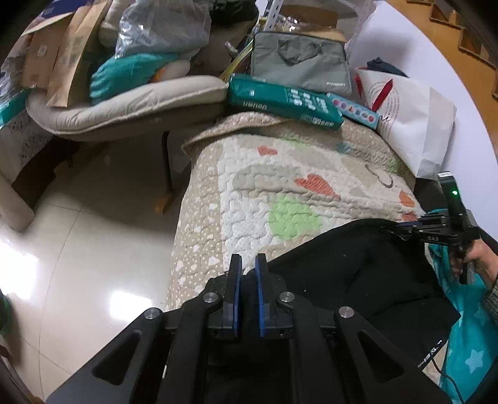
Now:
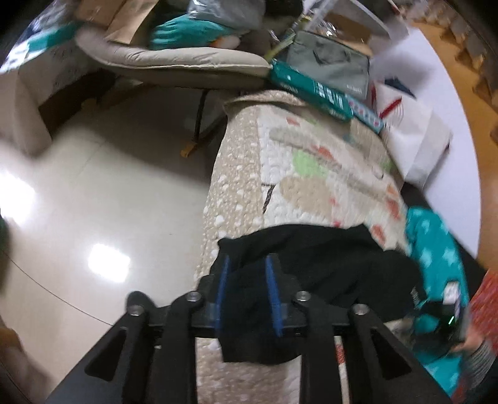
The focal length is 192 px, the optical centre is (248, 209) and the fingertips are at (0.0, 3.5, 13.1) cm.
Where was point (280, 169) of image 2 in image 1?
[251, 238]
